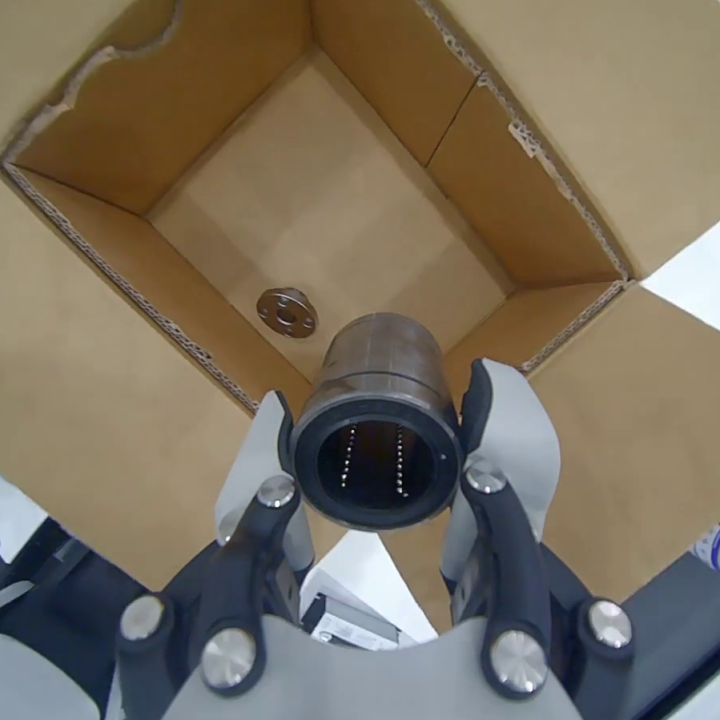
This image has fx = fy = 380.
Is the flat round flange's width under 35 mm?
Nope
distance from camera to the flat round flange, in millimeters?
339 mm
Work out how far the smooth metal linear bearing is from the camera's viewpoint. Use millimeters.
112 mm
